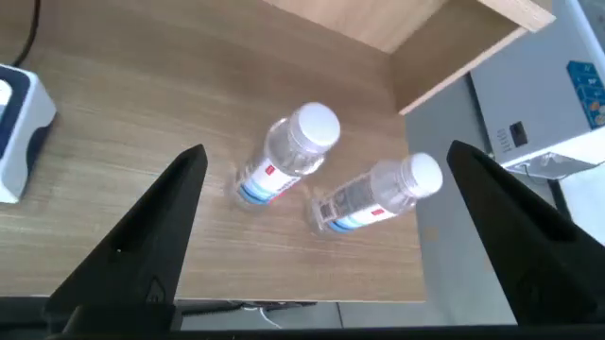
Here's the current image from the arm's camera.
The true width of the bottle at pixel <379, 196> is 0.054 m.
